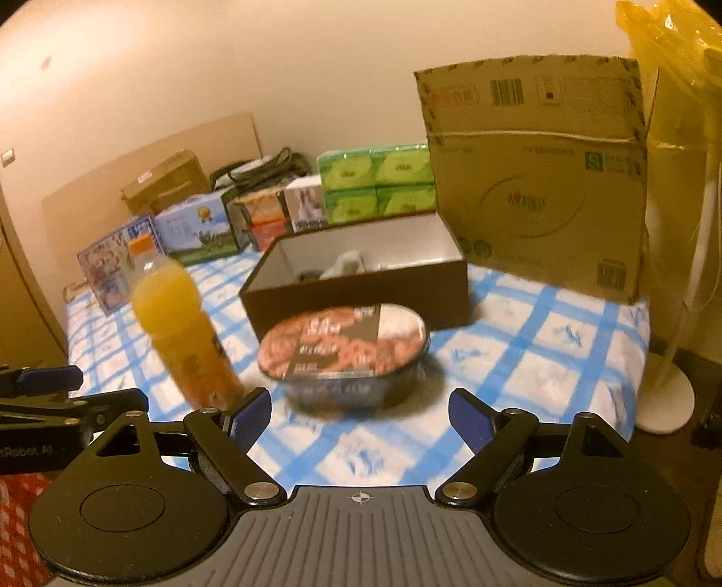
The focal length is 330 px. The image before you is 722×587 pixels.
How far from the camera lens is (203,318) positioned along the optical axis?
1.257 ft

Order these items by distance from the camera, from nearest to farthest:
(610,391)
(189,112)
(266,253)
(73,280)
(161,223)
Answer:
(610,391), (266,253), (161,223), (73,280), (189,112)

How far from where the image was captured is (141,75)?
1.22 metres

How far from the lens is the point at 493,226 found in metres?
0.58

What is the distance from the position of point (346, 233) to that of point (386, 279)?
257mm

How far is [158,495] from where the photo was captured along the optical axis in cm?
4.9

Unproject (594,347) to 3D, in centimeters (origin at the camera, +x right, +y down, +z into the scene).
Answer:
(33.7, 5.1, 40.0)

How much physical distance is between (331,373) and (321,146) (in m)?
1.49

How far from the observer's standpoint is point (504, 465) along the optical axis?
0.07 metres

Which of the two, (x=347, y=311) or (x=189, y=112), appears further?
(x=189, y=112)

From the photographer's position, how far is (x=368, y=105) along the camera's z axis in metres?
1.25

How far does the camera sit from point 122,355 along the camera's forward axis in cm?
64.2

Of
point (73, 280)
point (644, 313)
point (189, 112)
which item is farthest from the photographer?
point (189, 112)

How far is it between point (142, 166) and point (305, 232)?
4.595ft

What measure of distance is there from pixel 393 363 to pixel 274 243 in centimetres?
43.0

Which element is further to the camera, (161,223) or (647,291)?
(161,223)

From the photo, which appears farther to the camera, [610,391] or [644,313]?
[644,313]

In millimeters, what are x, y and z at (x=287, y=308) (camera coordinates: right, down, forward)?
(-108, -5, 499)

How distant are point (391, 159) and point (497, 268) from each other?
0.31 metres

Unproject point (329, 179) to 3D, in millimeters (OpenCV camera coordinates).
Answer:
(-68, -301, 730)

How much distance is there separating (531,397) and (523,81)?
1.495 ft

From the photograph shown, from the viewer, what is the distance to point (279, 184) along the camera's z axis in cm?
147.9

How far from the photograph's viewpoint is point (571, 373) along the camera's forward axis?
1.240 feet
